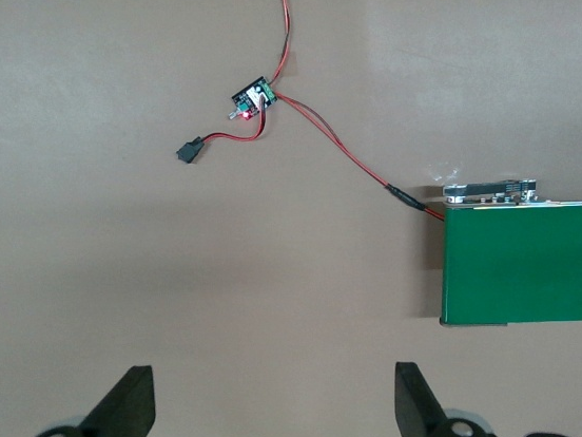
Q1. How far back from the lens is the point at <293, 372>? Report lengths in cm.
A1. 61.0

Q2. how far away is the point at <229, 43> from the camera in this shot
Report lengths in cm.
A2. 51.9

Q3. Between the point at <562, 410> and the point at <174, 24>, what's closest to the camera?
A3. point at <174, 24>

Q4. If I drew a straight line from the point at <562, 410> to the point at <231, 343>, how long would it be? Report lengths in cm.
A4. 50.7

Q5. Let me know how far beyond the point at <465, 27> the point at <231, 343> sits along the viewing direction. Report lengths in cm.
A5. 10.6

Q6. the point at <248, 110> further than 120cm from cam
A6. No.

